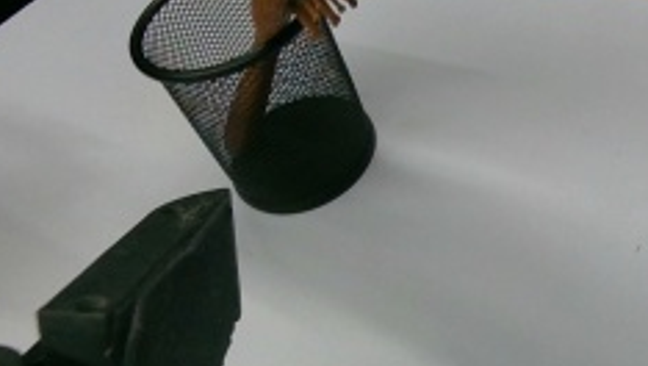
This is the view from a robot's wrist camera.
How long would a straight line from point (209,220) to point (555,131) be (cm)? about 24.2cm
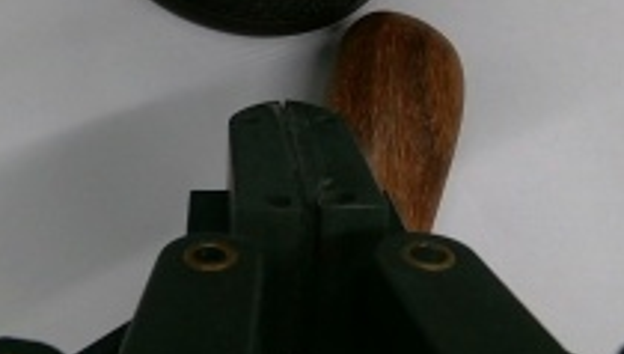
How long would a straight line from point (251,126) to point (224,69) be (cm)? about 5.2cm
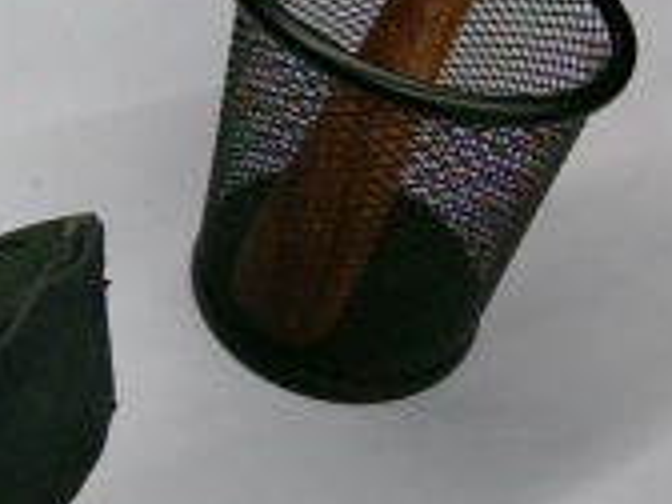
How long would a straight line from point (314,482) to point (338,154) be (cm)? about 8.3cm
